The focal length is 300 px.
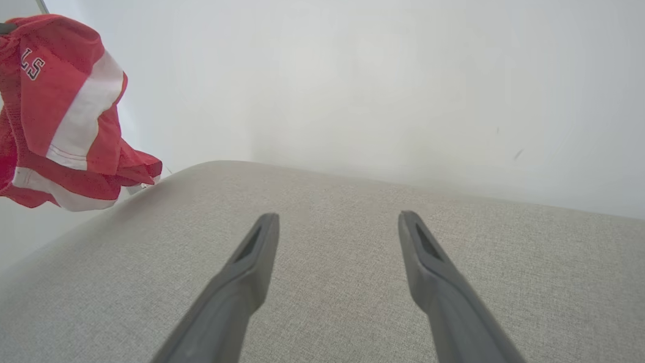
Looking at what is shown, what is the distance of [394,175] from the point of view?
0.584m

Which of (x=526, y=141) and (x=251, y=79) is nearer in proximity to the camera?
(x=526, y=141)

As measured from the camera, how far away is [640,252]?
8.80 inches

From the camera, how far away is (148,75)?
896mm

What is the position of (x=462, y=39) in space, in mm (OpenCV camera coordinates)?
(200, -203, 428)

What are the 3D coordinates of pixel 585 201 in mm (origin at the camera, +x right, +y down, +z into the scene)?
(398, 28, 410)

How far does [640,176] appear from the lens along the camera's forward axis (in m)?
0.361

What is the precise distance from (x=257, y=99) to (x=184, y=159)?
428 millimetres

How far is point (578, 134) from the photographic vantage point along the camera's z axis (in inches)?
15.25

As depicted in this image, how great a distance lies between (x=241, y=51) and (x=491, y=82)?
497 millimetres

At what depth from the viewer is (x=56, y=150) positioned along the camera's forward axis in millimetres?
379

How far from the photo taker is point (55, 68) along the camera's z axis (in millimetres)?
373

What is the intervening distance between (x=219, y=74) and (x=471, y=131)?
0.568 meters

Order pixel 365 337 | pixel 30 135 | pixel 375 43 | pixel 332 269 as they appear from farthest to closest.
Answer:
pixel 375 43, pixel 30 135, pixel 332 269, pixel 365 337

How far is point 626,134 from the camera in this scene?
0.355 m

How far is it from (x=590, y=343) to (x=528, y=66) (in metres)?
0.364

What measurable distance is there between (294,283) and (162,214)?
0.892 ft

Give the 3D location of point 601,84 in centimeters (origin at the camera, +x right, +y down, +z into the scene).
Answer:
(35.5, -12.7, 35.3)

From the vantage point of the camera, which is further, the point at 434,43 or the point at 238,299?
the point at 434,43

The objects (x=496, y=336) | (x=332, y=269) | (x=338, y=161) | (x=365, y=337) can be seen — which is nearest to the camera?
(x=496, y=336)

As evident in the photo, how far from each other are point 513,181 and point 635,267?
0.877ft

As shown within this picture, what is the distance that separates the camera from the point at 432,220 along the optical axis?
1.030ft

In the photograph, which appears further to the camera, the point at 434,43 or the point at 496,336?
the point at 434,43
